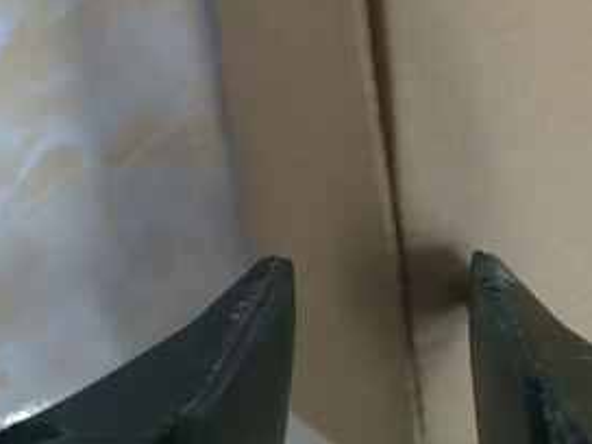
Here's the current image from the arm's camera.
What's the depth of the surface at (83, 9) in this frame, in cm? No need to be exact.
Roughly 18 cm from the viewpoint.
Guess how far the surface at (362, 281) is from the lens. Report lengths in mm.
It's about 150 mm away.
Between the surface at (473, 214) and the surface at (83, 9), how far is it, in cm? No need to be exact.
About 9 cm.
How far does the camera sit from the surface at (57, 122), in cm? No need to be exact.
I'd say 18 cm.
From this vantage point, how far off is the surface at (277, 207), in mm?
Looks like 176 mm.
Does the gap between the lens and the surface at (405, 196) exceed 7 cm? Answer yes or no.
Yes.
